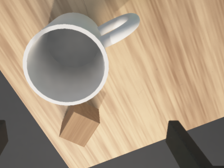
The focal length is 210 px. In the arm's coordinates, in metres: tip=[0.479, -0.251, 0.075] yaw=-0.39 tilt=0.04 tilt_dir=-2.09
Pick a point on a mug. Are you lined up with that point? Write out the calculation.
Mug: pixel (73, 56)
Spot straight below the gripper: (87, 60)
Gap right in the picture ≈ -0.017 m
Gap up in the picture ≈ 0.005 m
Picture right, in the arm's axes = (cos(yaw), sin(yaw)) = (cos(-0.39), sin(-0.39)) = (0.925, -0.380)
Picture up, in the arm's axes = (-sin(yaw), cos(yaw)) = (0.380, 0.925)
Move = gap right × picture right + gap up × picture up = -0.017 × (0.925, -0.380) + 0.005 × (0.380, 0.925) = (-0.014, 0.011) m
New position = tip + move = (0.479, -0.251) + (-0.014, 0.011) = (0.465, -0.240) m
Distance to move = √((-0.014)² + 0.011²) = 0.018 m
Lined up (within 0.02 m)? 0.018 < 0.02, so yes
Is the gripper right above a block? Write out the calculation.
Block: pixel (79, 123)
Spot straight below the gripper: (87, 60)
Gap right in the picture ≈ -0.010 m
Gap up in the picture ≈ -0.069 m
Picture right, in the arm's axes = (cos(yaw), sin(yaw)) = (cos(-0.39), sin(-0.39)) = (0.925, -0.380)
Picture up, in the arm's axes = (-sin(yaw), cos(yaw)) = (0.380, 0.925)
Move = gap right × picture right + gap up × picture up = -0.010 × (0.925, -0.380) + (-0.069) × (0.380, 0.925) = (-0.035, -0.060) m
New position = tip + move = (0.479, -0.251) + (-0.035, -0.060) = (0.444, -0.311) m
Distance to move = √((-0.035)² + (-0.060)²) = 0.069 m
Lined up (within 0.02 m)? 0.069 ≥ 0.02, so no
